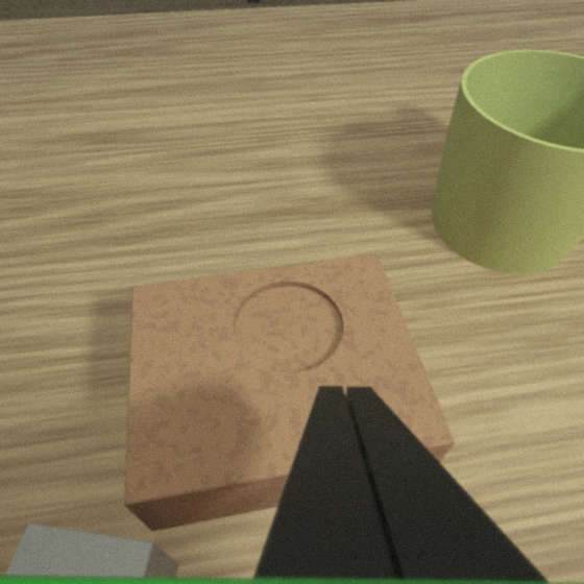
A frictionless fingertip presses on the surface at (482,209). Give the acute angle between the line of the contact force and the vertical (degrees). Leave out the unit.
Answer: 85
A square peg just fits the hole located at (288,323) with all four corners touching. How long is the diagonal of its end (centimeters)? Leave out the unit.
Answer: 3.8
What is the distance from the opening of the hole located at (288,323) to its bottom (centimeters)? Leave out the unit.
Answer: 0.3
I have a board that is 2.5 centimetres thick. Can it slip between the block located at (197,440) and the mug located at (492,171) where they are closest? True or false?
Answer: True
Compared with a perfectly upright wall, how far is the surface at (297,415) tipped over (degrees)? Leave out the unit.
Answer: 90
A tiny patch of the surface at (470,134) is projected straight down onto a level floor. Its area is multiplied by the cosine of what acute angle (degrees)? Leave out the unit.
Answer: 88
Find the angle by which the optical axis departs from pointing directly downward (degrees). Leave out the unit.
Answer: 39
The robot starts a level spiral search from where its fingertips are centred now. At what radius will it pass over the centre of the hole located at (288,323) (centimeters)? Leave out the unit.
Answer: 4.9
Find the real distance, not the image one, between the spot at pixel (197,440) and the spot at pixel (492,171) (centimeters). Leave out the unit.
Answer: 14.9
